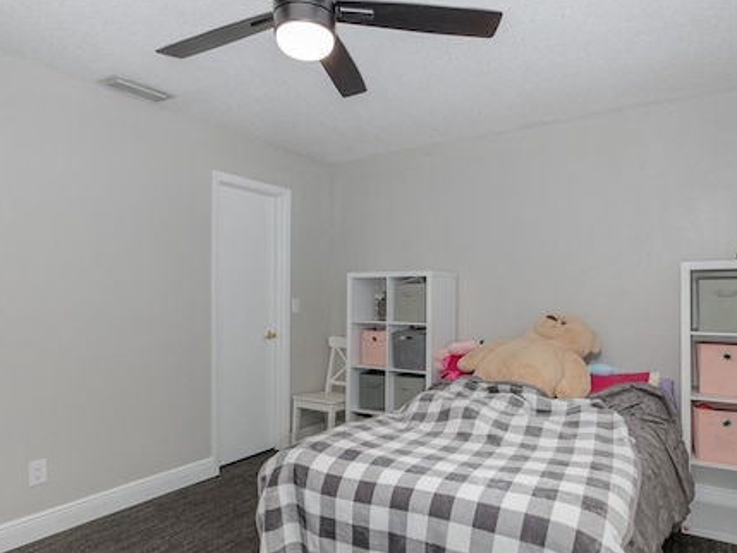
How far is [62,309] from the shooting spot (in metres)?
3.00

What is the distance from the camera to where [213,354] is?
374cm

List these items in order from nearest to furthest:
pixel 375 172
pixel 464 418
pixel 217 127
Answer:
pixel 464 418
pixel 217 127
pixel 375 172

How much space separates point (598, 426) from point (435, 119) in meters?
2.18

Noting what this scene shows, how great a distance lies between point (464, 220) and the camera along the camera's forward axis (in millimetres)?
3952

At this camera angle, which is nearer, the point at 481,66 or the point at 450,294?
the point at 481,66

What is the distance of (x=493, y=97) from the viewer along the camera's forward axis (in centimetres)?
313

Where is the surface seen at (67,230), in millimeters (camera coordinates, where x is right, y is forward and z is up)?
(-1582, 3031, 238)

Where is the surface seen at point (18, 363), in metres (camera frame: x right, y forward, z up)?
(-1.71, 2.82, -0.43)

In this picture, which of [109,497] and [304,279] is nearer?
[109,497]

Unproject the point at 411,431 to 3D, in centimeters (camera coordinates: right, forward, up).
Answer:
(20, 242, -71)

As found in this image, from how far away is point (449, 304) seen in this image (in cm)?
387

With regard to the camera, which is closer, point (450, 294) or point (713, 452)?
point (713, 452)

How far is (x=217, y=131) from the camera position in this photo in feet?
12.4

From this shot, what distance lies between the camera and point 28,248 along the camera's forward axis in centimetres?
288

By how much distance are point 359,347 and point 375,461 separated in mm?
2068

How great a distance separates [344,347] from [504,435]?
233cm

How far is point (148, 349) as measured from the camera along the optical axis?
11.1 ft

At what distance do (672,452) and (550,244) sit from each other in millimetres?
1577

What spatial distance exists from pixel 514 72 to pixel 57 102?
2389 millimetres

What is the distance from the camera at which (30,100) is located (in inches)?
114

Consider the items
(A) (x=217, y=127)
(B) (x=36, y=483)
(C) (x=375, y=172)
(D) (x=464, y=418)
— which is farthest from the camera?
(C) (x=375, y=172)

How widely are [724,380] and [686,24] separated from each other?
1.72m
